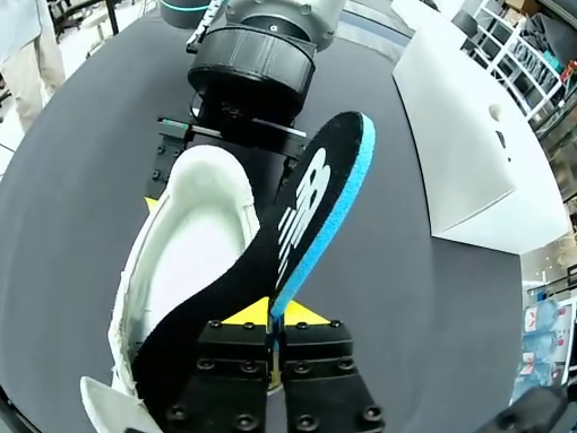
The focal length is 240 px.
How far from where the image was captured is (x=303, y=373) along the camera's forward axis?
0.219ft

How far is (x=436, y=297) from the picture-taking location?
0.239m

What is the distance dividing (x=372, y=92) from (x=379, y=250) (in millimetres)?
290

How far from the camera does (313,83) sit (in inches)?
13.37

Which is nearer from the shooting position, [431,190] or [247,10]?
[247,10]

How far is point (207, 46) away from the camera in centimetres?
9.2

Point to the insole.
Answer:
(289, 232)

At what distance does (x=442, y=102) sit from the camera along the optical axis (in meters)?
0.260

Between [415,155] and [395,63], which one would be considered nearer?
[415,155]

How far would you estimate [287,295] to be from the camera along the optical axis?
9.3 cm

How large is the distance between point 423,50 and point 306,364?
1.558 ft

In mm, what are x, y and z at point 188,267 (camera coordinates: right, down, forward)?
(-74, 39, 164)

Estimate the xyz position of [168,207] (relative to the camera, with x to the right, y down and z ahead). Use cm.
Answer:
(-7.5, -0.5, 13.5)

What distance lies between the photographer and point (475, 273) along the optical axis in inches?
10.52

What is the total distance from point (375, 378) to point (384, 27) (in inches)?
40.42

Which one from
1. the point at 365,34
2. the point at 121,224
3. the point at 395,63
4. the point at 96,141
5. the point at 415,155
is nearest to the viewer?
the point at 121,224

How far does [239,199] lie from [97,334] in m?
0.199

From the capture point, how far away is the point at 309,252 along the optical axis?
8.7 centimetres
